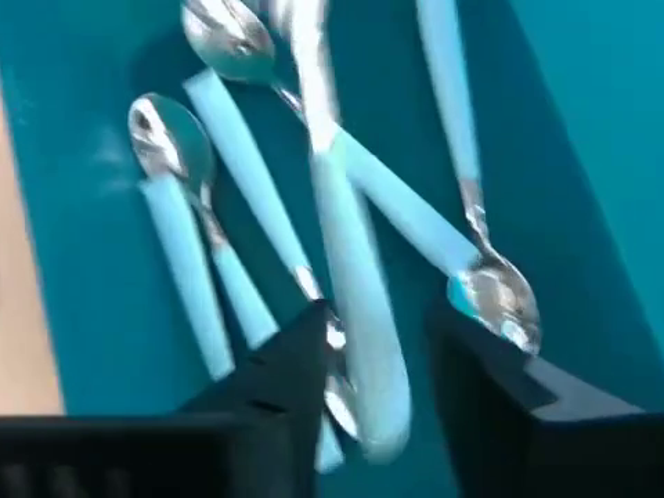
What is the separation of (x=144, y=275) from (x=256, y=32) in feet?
0.349

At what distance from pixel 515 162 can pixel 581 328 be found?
2.60 inches

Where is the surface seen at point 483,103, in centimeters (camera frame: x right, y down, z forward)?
(6.0, -5.8, 17.6)

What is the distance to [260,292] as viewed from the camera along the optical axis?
175 mm

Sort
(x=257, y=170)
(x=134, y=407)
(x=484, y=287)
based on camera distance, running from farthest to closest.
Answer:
(x=257, y=170) > (x=484, y=287) > (x=134, y=407)

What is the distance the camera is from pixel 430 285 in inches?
6.58

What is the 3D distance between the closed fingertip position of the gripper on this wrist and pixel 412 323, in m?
0.061

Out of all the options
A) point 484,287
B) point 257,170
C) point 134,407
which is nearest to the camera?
point 134,407

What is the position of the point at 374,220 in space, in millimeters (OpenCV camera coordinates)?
(16, -11, 174)

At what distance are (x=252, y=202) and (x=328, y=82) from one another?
0.058m

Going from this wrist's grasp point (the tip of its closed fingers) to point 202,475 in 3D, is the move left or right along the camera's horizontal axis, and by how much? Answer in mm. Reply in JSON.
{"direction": "left", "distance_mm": 24}

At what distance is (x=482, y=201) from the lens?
0.170 m

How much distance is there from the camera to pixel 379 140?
179mm

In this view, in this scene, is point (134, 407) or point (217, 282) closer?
point (134, 407)

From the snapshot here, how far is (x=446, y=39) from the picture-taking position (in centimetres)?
17.4

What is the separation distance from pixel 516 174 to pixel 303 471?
143mm

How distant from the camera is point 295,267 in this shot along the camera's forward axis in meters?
0.173

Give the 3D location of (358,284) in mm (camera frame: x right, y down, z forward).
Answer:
(10, 13, 161)

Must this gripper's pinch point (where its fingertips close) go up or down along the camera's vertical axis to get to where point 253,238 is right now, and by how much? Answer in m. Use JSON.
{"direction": "up", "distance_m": 0.023}

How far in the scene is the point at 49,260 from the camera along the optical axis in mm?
121

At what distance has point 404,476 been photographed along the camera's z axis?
0.160 m

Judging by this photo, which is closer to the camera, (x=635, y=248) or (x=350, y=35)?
(x=635, y=248)

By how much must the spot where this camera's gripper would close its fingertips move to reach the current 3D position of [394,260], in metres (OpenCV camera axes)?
(0.010, -0.014, 0.062)

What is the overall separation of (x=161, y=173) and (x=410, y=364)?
0.394 feet

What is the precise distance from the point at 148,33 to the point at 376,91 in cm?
10.3

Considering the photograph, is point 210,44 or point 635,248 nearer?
point 635,248

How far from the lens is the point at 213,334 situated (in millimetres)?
170
